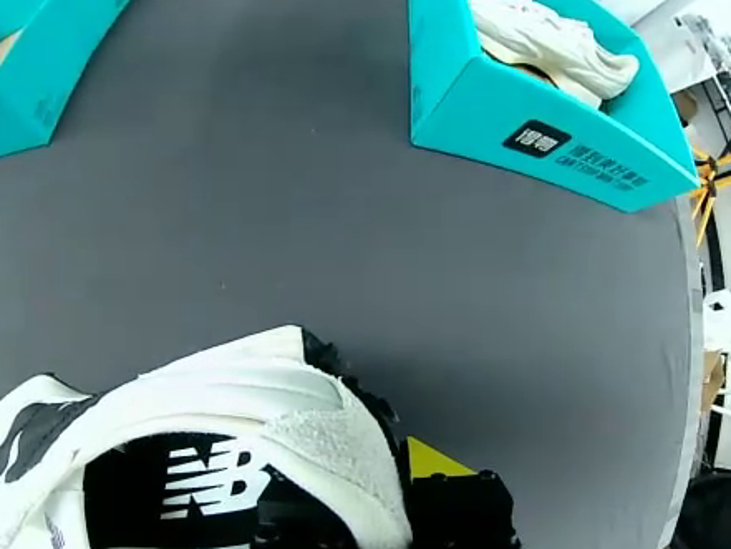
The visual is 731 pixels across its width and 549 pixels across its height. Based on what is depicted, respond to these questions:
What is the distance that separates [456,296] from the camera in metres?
0.325

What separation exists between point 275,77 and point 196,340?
277 millimetres

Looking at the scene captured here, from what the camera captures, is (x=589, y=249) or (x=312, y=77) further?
(x=589, y=249)

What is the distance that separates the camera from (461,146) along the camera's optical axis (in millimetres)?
334

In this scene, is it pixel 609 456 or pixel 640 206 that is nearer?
pixel 609 456

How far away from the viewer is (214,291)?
0.278 m

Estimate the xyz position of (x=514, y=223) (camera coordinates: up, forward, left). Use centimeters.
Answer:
(6.0, 35.6, -16.2)

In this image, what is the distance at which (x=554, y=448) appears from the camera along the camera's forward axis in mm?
323

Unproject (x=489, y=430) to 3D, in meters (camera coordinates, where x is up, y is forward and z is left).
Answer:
(-0.155, 0.309, -0.125)

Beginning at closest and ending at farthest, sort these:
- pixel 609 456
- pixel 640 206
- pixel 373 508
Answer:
1. pixel 373 508
2. pixel 609 456
3. pixel 640 206

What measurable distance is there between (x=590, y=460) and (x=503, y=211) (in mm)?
337

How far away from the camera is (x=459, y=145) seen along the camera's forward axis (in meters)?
0.332

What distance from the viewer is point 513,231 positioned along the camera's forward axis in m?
0.354

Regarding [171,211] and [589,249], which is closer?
[171,211]

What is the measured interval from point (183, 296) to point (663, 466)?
2.474 feet

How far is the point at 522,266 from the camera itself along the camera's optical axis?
349 mm

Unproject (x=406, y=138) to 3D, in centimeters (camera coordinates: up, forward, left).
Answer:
(14.3, 34.4, -4.1)

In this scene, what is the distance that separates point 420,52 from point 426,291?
266 mm

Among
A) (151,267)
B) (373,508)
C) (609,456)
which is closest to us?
(373,508)

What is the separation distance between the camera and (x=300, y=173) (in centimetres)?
31.2

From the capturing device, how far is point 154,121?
0.947 feet

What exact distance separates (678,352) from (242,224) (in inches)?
26.83

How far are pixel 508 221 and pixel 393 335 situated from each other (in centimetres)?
17.9
